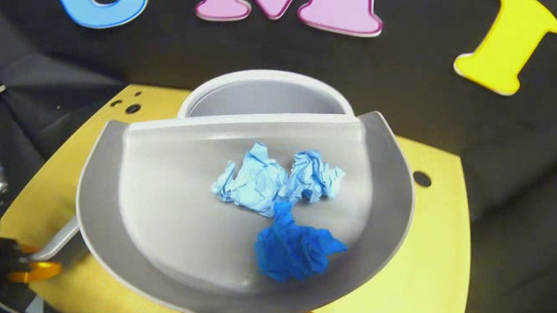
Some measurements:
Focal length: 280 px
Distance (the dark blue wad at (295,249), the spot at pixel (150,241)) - 9.2 cm
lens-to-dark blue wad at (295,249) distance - 15.2 cm
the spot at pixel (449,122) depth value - 53.5 cm
